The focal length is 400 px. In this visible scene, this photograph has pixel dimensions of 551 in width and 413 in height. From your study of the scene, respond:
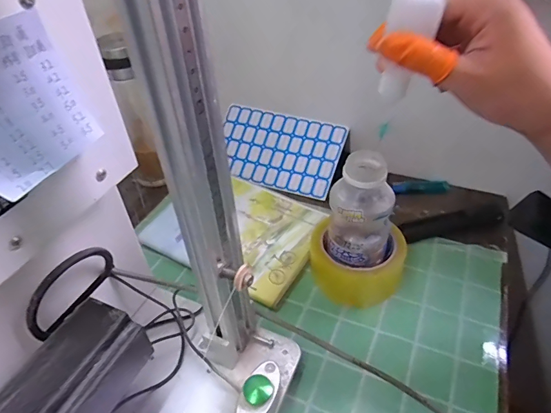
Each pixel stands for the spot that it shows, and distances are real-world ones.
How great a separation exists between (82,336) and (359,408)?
0.789 ft

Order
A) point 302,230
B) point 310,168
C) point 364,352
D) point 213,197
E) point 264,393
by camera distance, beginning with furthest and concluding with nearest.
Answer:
point 310,168 > point 302,230 > point 364,352 > point 264,393 > point 213,197

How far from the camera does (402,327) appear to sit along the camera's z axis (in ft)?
1.352

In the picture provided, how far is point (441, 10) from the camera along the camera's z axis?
0.267 meters

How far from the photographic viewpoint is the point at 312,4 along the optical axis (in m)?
0.509

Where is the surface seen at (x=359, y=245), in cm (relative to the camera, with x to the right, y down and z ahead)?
(8.4, 3.9, 40.4)

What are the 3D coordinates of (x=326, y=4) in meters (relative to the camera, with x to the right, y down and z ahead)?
(0.064, -0.252, 0.499)

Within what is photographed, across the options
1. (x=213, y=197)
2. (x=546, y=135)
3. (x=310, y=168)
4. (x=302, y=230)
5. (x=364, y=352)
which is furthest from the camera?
(x=310, y=168)

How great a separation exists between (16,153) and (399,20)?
0.252 meters

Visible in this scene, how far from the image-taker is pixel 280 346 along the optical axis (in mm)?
380

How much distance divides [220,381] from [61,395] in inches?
5.41

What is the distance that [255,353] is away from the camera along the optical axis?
0.377m

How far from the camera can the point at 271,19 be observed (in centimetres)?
55.3

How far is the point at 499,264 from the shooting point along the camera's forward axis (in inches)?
18.28

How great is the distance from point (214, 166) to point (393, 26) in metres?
0.163

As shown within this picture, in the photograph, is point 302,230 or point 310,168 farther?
point 310,168

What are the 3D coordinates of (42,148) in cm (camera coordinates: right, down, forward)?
(-12.7, -3.2, 21.9)

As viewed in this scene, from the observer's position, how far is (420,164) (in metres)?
0.582

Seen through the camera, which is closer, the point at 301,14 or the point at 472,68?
the point at 472,68

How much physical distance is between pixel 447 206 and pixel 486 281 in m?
0.130

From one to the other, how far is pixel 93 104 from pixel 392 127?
0.421 metres

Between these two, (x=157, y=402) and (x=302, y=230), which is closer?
(x=157, y=402)

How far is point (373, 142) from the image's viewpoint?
58.9cm
